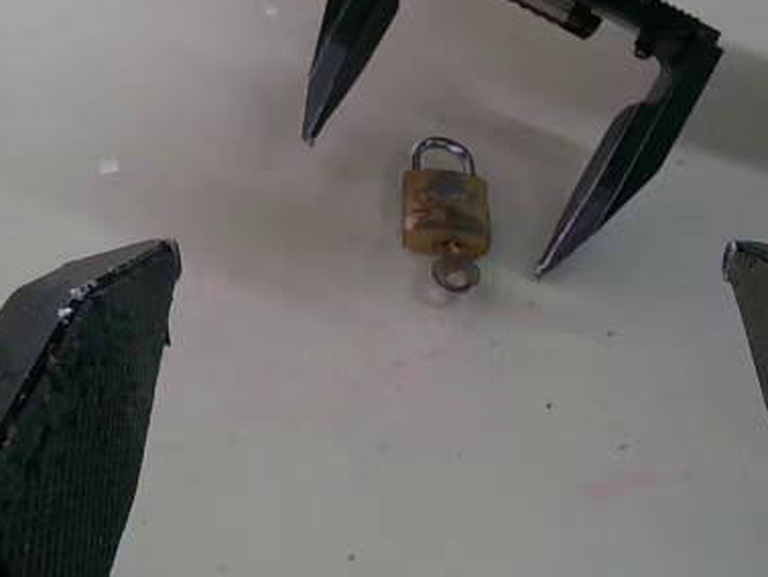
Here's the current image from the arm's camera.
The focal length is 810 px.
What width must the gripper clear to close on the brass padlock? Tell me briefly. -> roughly 2.2 centimetres
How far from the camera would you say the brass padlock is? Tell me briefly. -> 21.6 centimetres or so.
